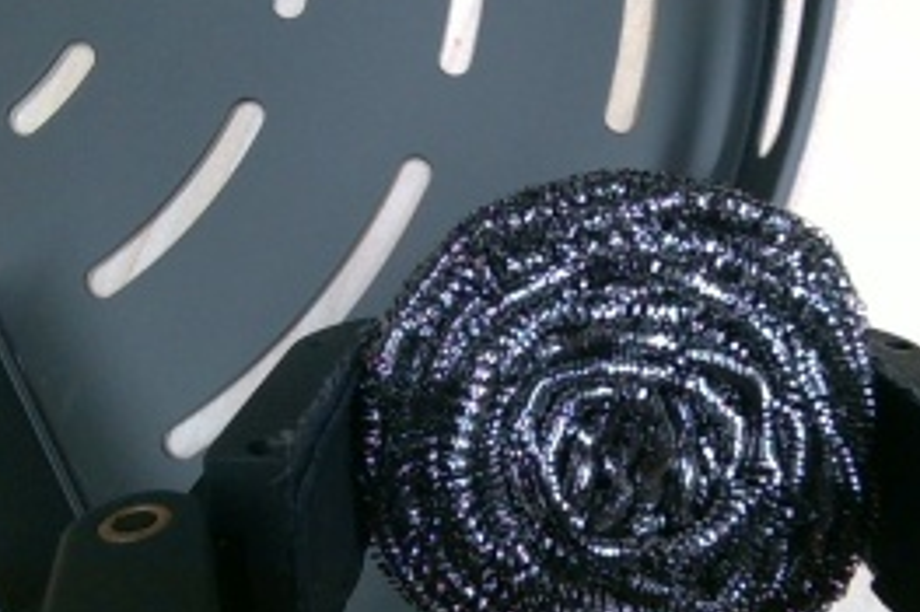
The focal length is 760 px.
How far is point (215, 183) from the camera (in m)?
0.173
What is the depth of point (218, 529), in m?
0.068
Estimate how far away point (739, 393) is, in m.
0.078
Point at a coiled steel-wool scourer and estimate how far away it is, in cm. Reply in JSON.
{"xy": [617, 389], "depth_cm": 7.7}
